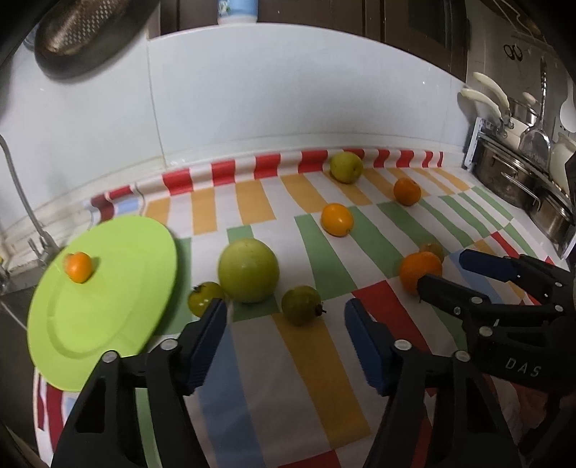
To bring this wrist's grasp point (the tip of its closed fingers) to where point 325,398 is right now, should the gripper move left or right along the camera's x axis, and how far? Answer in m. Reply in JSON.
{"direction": "right", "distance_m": 0.026}

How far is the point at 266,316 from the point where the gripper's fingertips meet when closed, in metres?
0.040

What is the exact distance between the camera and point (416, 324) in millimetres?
151

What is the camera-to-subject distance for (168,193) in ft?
0.979

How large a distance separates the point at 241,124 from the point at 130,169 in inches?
7.30

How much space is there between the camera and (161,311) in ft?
0.461

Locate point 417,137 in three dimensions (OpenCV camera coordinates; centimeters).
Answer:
(28.9, -23.5, 38.0)

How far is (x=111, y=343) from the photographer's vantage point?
0.408 ft

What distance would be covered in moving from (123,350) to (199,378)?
4.03 inches

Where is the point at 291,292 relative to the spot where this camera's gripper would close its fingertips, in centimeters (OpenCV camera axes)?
(0.5, -0.1, 2.4)

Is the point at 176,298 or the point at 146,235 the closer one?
the point at 176,298

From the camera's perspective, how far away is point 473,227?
250 mm

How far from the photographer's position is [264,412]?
0.109 m

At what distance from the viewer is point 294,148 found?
12.73 inches

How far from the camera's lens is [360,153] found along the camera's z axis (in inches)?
13.45

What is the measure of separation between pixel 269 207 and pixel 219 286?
141 mm

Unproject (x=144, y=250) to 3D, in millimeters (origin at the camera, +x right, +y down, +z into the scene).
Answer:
(-147, 6, 198)

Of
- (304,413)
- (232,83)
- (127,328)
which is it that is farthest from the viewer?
(232,83)

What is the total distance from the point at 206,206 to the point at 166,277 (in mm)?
135

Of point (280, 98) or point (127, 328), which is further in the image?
point (280, 98)

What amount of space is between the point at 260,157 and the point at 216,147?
70mm

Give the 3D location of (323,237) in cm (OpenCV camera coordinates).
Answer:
(4.1, -0.8, 23.1)

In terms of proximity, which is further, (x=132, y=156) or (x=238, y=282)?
(x=132, y=156)

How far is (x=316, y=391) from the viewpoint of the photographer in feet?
0.393

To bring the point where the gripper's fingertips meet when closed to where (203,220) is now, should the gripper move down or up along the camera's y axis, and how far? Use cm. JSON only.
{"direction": "up", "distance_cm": 6.4}

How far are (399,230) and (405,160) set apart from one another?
0.239m

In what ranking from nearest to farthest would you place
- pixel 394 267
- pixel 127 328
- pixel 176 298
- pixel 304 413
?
1. pixel 304 413
2. pixel 127 328
3. pixel 176 298
4. pixel 394 267
